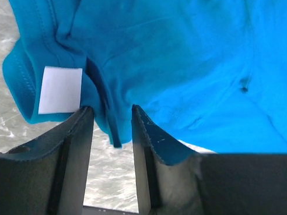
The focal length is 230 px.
How far should you strafe to line up with the white tag at column 60, row 89? Tell me briefly.
=> 3.2 cm left.
If I'm looking through this camera, how far away is the white tag at column 60, row 89? Tell me briefly.
=> 14.2 cm.
